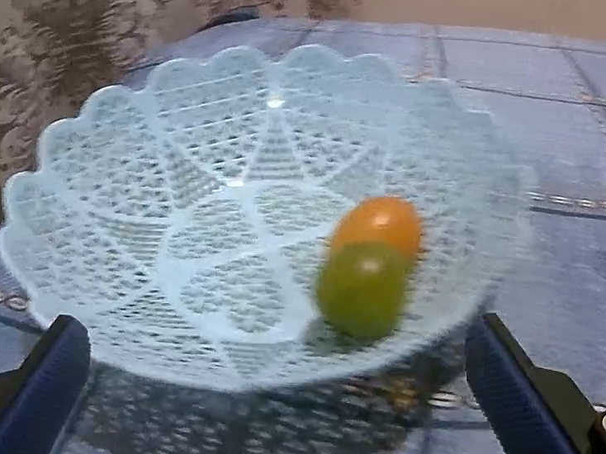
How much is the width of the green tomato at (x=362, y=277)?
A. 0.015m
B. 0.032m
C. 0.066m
B
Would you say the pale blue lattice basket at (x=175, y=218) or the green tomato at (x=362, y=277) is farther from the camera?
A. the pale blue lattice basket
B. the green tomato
A
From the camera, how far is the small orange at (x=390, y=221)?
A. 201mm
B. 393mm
A
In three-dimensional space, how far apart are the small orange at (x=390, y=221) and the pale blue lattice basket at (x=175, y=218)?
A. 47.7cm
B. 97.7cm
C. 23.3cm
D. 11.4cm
D
